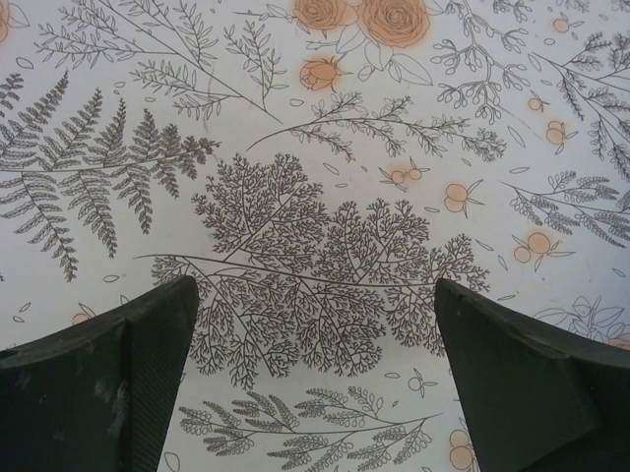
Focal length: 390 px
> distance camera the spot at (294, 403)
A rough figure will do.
0.17 metres
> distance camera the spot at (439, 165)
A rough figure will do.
0.19 metres
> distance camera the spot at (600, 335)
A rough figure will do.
0.18 metres
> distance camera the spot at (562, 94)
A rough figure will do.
0.21 metres
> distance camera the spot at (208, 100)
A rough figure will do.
0.19 metres
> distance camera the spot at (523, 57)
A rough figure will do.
0.21 metres
